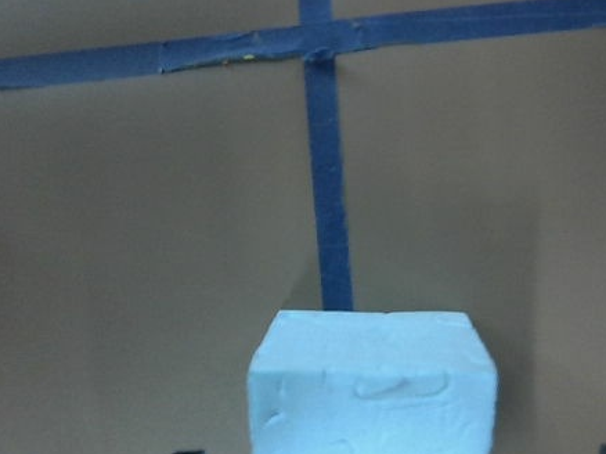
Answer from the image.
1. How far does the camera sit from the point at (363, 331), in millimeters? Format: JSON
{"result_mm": 182}
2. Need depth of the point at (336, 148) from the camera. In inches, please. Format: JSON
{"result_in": 7.9}
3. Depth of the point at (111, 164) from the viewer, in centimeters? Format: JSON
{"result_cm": 21.2}
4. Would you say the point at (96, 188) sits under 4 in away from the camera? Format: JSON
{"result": false}
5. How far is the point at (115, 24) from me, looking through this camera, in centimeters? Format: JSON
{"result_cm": 20.6}
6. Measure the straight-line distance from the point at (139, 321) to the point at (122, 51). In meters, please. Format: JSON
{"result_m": 0.087}
